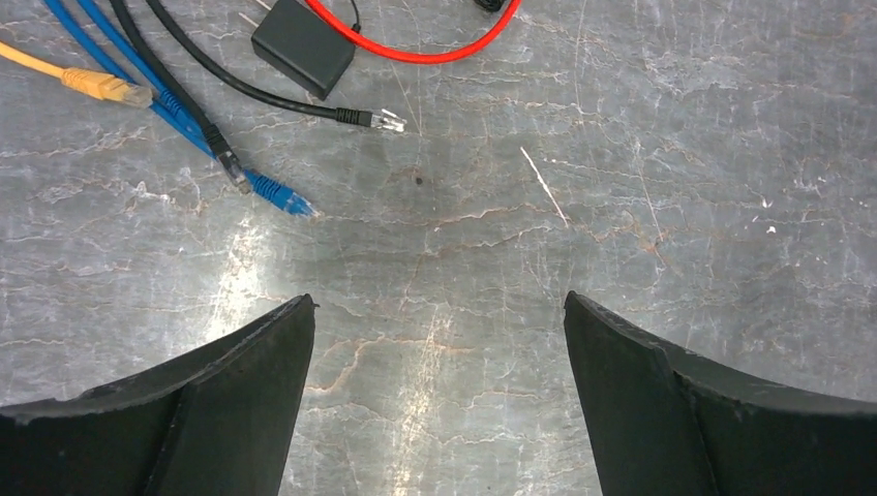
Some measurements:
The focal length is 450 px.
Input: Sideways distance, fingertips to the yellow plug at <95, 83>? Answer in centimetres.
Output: left: 18.3 centimetres
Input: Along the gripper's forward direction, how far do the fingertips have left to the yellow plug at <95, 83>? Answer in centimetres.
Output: 13.8 centimetres
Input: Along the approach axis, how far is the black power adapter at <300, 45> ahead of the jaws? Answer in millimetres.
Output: 171 millimetres
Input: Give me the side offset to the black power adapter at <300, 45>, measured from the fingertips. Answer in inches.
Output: left: 3.1 inches
